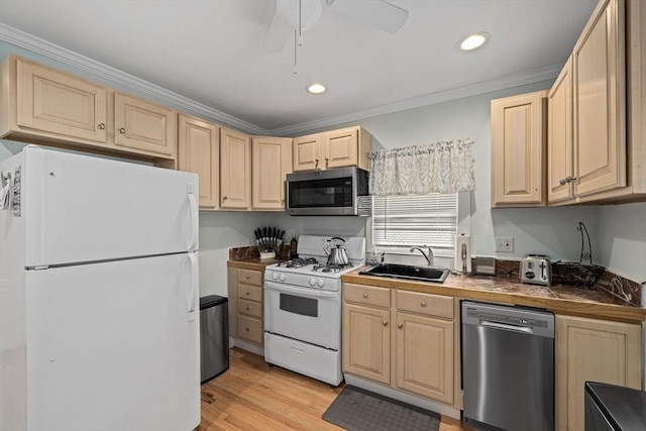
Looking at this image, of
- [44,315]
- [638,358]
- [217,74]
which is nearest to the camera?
[44,315]

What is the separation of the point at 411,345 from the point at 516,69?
225 cm

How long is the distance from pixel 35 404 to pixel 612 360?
2.76 m

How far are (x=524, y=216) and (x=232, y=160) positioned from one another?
268 centimetres

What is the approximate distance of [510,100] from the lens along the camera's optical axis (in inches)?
79.0

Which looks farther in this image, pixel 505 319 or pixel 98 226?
pixel 505 319

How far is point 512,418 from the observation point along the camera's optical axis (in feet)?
5.61

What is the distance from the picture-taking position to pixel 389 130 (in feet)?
9.16

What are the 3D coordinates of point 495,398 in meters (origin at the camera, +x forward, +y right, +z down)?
(1.76, 1.10, 1.17)

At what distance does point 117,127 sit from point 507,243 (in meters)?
3.12

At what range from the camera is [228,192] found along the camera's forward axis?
2.77 m

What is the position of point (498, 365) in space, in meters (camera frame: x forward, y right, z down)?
(1.74, 1.11, 0.95)

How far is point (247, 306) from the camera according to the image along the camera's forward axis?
2916mm

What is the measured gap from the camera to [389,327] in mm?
2131

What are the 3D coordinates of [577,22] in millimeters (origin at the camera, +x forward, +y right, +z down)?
(1607, 1490, -1127)

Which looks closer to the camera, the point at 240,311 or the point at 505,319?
the point at 505,319

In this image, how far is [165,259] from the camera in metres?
1.62

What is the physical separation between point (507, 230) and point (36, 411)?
3023 mm

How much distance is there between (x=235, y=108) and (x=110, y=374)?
2.44 m

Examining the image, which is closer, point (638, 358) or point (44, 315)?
point (44, 315)

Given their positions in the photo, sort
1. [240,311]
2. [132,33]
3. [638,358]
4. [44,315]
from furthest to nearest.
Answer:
[240,311], [132,33], [638,358], [44,315]

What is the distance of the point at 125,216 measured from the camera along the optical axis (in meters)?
1.44

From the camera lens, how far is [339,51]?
1.89 m
